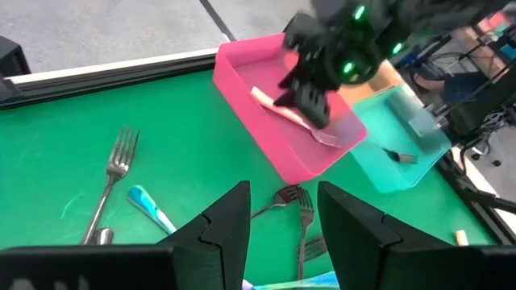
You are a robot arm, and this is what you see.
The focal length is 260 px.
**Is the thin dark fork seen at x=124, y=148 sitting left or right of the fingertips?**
Left

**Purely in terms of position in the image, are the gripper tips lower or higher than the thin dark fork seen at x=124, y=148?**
Lower

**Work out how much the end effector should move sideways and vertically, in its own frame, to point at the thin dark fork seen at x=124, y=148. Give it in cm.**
Left 18.4 centimetres; down 5.9 centimetres

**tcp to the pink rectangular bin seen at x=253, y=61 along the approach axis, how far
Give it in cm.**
44.1 centimetres

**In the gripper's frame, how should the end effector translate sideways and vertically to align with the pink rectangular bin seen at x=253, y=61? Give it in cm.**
Left 2.6 centimetres; up 3.9 centimetres

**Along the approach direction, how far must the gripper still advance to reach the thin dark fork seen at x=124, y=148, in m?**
0.213 metres

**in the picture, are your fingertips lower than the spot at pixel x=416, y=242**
No

